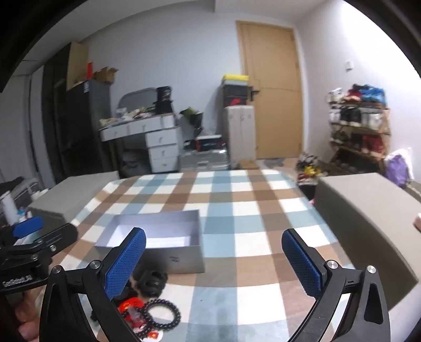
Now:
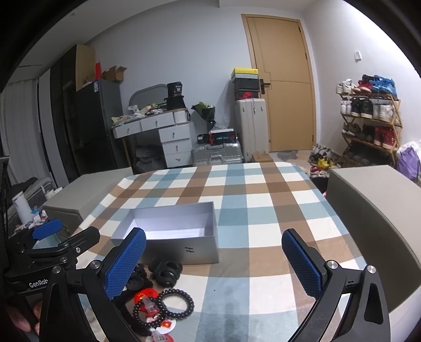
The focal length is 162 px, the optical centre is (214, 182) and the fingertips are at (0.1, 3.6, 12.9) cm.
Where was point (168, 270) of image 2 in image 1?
[153, 280]
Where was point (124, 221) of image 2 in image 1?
[108, 227]
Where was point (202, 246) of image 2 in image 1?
[188, 255]
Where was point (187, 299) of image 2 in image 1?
[173, 310]
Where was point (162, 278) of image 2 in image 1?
[147, 288]
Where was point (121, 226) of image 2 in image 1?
[105, 232]
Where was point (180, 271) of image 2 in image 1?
[165, 280]
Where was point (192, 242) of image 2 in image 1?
[177, 251]
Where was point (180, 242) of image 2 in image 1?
[165, 252]
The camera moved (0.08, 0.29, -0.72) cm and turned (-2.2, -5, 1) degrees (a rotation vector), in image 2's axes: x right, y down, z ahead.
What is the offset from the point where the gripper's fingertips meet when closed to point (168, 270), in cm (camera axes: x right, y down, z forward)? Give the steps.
Same point in image 1: (153, 280)
Lens distortion: too large to triangulate
Depth ≈ 20.7 cm
Right of the camera ≈ -6.8 cm
Down from the camera ≈ 13.0 cm
From the fingertips = (right, down, depth) − fingertips = (-6.8, 13.0, 20.7) − (0.1, 3.6, 12.9) = (-6.9, 9.4, 7.8) cm
Is that point where the fingertips would close? no
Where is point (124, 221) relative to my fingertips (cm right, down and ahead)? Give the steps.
Same point in image 1: (108, 227)
Lens distortion: too large to triangulate
Depth ≈ 28.0 cm
Right of the camera ≈ -17.9 cm
Down from the camera ≈ 7.8 cm
From the fingertips = (right, down, depth) − fingertips = (-17.9, 7.8, 28.0) − (0.1, 3.6, 12.9) = (-18.0, 4.2, 15.1) cm
Is that point where the fingertips would close? no
